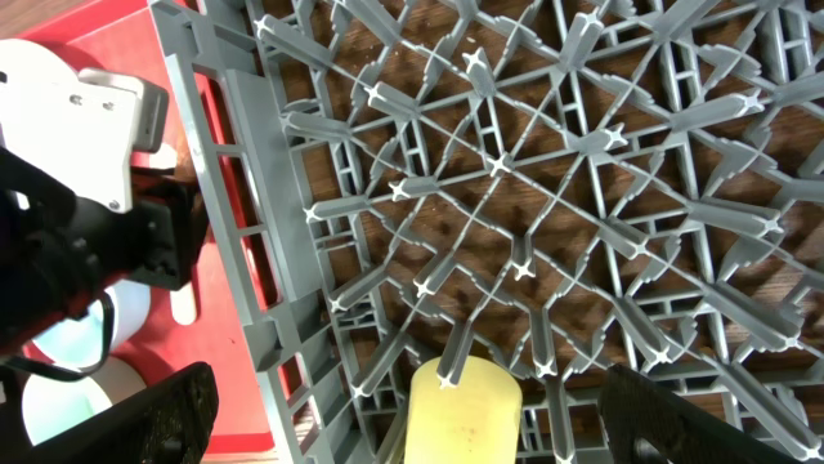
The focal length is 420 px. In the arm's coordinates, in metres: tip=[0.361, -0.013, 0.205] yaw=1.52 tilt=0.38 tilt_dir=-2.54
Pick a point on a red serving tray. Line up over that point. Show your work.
Red serving tray: pixel (101, 36)
Where the gripper would land: (478, 242)
Error right in the image ≈ -0.330 m
Error up in the image ≈ 0.165 m
Image right, in the arm's axes = (cos(yaw), sin(yaw)) = (cos(1.52), sin(1.52)) = (0.051, 0.999)
Image up, in the arm's axes = (-sin(yaw), cos(yaw)) = (-0.999, 0.051)
Move = error right × image right + error up × image up = -0.330 × (0.051, 0.999) + 0.165 × (-0.999, 0.051) = (-0.182, -0.321) m
Target = tip + move = (0.361, -0.013) + (-0.182, -0.321) = (0.179, -0.334) m
Length of the move = √((-0.182)² + (-0.321)²) = 0.369 m
Lined up before moving (within 0.02 m)? 0.369 ≥ 0.02, so no
